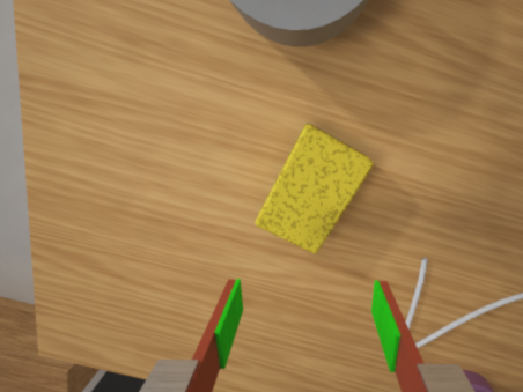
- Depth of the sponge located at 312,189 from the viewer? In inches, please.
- Roughly 7.9 in.
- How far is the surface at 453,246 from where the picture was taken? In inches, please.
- Roughly 8.9 in.
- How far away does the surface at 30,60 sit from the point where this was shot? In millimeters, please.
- Roughly 241 mm.
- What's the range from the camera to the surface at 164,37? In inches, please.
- Roughly 8.5 in.
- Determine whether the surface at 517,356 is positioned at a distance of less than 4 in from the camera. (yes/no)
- No.
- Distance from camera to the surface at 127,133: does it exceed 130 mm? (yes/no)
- Yes.
